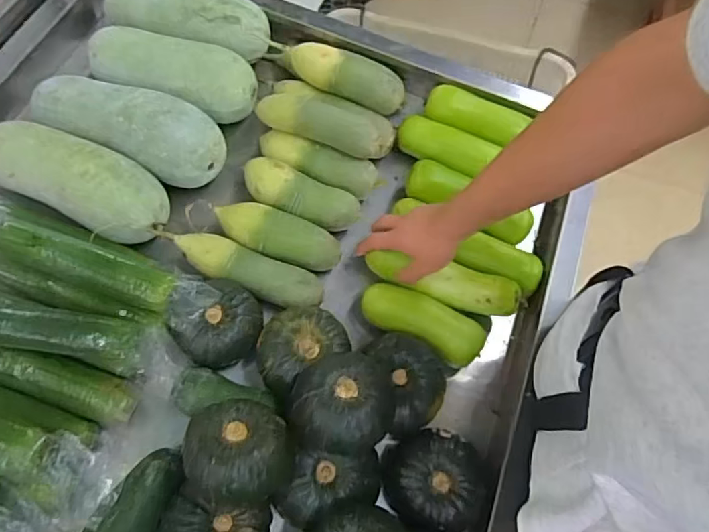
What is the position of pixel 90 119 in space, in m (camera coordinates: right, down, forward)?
(-0.341, -0.189, 0.670)

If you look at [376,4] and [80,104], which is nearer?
[80,104]

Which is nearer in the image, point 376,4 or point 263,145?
point 263,145

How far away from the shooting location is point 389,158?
2.629 ft

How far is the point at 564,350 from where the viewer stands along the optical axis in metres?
0.478

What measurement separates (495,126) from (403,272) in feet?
0.966

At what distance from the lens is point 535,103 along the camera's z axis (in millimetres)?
796

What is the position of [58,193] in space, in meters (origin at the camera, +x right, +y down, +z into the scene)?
(-0.359, -0.088, 0.628)

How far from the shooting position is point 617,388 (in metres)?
0.358

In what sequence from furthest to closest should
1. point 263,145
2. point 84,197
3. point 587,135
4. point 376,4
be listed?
point 376,4
point 263,145
point 84,197
point 587,135

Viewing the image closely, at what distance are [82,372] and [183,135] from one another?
312 millimetres

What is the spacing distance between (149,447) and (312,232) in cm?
32.4

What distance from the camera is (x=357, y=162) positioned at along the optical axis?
733 mm

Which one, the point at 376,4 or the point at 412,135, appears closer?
the point at 412,135

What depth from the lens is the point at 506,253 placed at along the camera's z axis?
69.6 centimetres

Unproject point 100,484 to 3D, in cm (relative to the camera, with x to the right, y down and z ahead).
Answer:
(-26.6, 22.9, 54.4)

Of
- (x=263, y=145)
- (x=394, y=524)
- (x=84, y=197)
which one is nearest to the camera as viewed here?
(x=394, y=524)

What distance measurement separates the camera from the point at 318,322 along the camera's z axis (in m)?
0.619

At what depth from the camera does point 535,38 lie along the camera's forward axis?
7.223ft

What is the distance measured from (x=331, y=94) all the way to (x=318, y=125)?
0.079 metres

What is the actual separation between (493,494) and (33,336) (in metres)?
0.531

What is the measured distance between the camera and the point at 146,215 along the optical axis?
0.645 meters

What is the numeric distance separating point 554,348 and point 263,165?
0.435 metres
